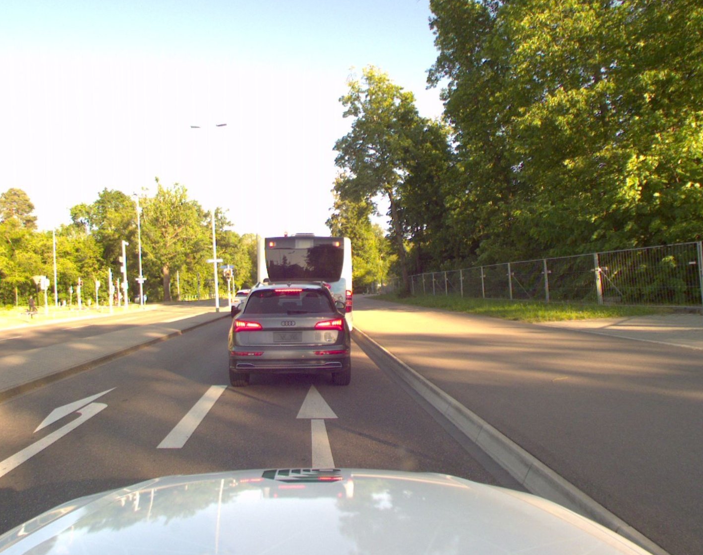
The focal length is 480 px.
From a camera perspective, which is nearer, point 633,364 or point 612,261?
point 633,364

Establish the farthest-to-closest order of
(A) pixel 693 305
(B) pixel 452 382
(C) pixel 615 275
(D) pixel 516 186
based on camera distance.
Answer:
1. (D) pixel 516 186
2. (C) pixel 615 275
3. (A) pixel 693 305
4. (B) pixel 452 382

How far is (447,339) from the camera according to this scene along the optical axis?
1157 centimetres

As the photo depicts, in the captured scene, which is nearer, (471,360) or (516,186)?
(471,360)

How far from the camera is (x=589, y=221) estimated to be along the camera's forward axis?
19.8m

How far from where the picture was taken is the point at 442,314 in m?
20.0

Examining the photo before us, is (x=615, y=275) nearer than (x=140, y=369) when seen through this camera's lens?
No

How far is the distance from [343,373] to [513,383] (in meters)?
2.37

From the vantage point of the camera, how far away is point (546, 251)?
81.6 ft

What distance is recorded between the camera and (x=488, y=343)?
10645 mm

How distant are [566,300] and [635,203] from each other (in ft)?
16.4

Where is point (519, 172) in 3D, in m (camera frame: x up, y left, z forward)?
(4.78, -7.63, 23.65)

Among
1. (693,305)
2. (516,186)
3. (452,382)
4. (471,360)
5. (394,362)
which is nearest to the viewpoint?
(452,382)

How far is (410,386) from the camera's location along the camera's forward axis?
7.40 meters

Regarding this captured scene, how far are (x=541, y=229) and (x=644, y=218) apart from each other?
3711mm

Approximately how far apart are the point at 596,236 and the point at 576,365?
12344 millimetres

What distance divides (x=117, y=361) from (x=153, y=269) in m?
70.1

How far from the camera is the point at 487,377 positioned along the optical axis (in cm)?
705

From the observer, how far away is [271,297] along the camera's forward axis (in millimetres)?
7043

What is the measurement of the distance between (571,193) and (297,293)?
17.9 metres

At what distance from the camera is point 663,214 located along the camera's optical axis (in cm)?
1769

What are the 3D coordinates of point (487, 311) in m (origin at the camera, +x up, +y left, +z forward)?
(-1.31, -5.13, 19.44)

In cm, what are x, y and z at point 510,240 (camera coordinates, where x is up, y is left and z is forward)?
(204, -873, 2835)
